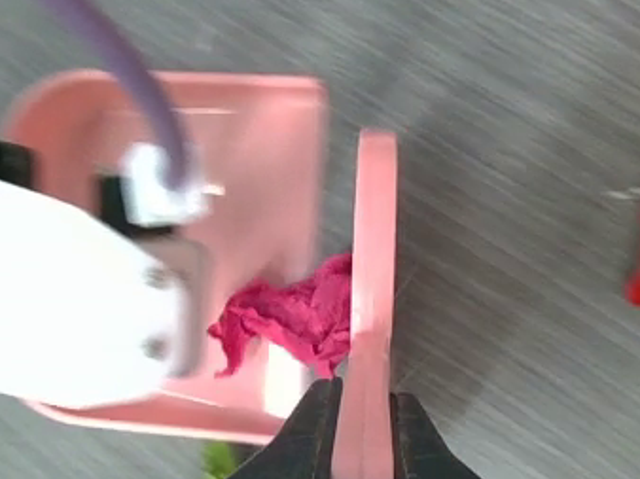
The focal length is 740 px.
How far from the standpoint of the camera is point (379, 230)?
0.543 feet

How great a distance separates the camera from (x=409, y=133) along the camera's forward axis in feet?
0.945

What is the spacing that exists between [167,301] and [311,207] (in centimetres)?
10.2

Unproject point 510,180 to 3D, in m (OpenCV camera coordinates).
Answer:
(0.071, -0.022, 0.274)

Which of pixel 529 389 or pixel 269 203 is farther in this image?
pixel 269 203

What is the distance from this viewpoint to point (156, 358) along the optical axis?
209 millimetres

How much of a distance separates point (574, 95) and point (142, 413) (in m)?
0.209

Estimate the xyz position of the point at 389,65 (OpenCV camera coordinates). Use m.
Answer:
(0.027, -0.067, 0.292)

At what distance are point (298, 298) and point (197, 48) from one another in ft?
0.378

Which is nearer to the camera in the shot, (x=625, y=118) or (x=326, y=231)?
(x=625, y=118)

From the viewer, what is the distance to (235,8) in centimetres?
31.7

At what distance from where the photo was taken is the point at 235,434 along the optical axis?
0.957 ft

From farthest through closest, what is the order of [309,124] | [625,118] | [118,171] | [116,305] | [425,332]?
[118,171] > [309,124] > [425,332] > [625,118] > [116,305]

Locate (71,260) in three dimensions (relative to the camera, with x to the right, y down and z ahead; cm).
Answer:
(-6.6, 0.6, 20.3)

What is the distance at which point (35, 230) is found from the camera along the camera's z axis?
206 mm

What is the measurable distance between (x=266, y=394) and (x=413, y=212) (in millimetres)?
95

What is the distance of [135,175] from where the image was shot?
19.6cm

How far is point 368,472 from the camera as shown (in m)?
0.098

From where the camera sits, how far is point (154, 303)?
20.9 cm

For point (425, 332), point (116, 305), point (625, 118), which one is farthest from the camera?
point (425, 332)

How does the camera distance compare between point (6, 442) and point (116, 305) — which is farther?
point (6, 442)

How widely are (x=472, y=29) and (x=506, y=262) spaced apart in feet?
0.289

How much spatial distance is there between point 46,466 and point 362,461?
0.923 feet
